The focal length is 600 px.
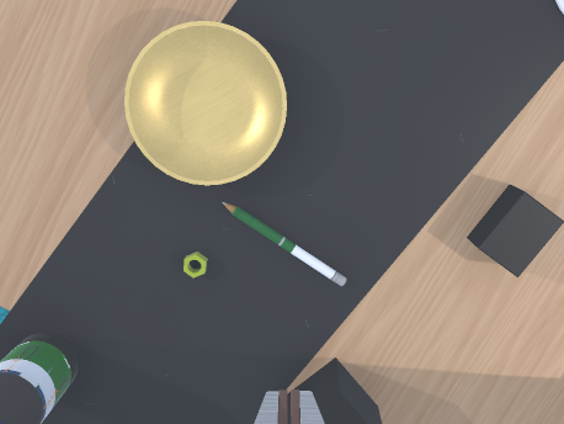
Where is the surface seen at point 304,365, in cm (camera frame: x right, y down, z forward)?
(1.8, 12.1, 47.5)

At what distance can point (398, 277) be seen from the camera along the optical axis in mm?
458

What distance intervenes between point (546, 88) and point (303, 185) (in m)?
0.189

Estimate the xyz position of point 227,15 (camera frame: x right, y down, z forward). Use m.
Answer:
(-0.039, -0.139, 0.420)

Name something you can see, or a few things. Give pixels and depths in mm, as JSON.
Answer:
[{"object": "bottle", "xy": [12, 399], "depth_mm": 395}, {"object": "pen", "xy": [286, 244], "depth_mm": 446}, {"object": "nut", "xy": [190, 269], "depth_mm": 455}, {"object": "bowl", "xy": [206, 102], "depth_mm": 429}, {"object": "block", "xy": [345, 415], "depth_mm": 424}]

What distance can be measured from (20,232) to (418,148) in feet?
1.001

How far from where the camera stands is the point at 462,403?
1.569 ft

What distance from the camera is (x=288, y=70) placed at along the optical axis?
427 millimetres

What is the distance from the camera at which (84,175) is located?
44.8 cm

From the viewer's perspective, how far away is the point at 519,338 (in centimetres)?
46.5

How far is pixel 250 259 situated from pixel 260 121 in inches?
4.16

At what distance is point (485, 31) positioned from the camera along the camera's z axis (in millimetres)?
417

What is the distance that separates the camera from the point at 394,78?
0.425m

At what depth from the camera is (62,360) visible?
456mm
